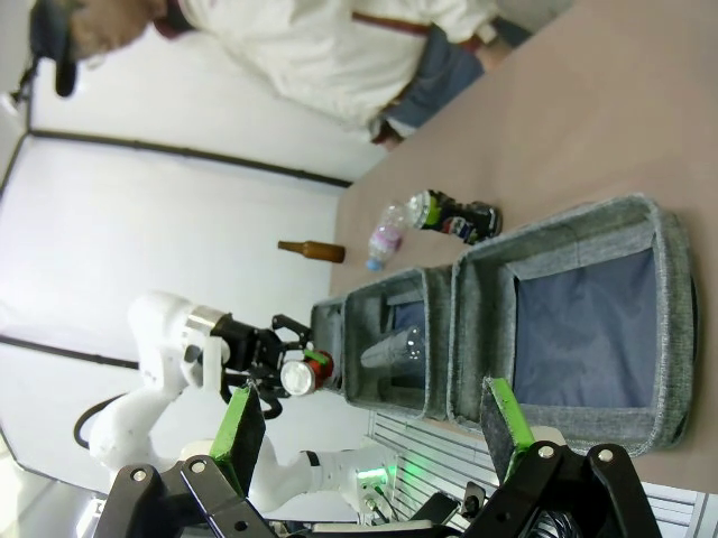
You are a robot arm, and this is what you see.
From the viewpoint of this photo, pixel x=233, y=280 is 1643 millimetres away.
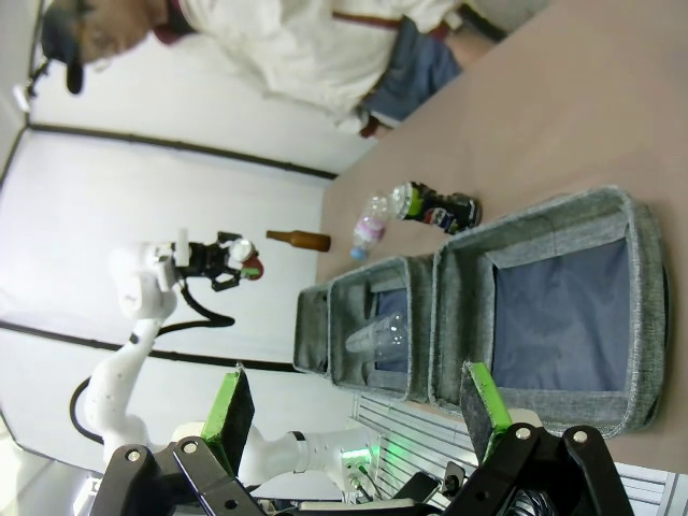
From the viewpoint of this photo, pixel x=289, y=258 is 1768 millimetres away.
